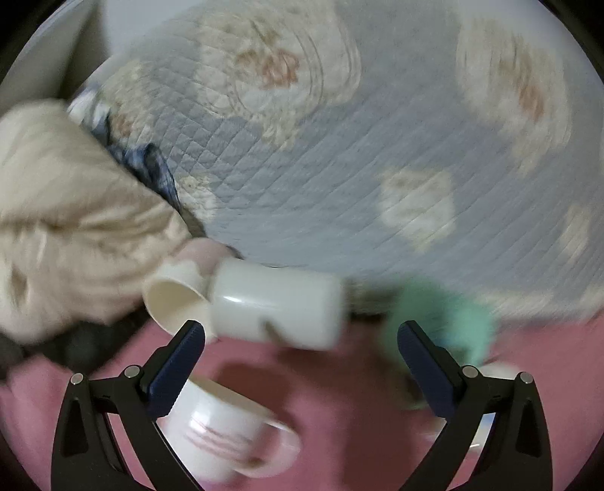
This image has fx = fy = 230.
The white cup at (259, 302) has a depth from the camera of seven inches.
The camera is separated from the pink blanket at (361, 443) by six inches.
